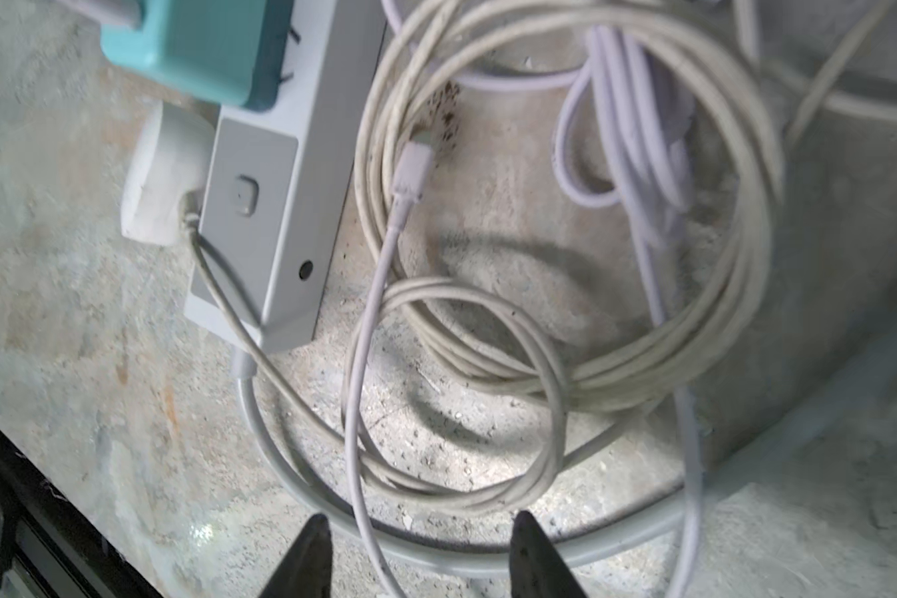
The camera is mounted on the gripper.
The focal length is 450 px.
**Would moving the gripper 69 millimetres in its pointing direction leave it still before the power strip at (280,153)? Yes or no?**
yes

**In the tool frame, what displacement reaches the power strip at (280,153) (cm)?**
left 4.5 centimetres / up 5.6 centimetres / forward 9.3 centimetres

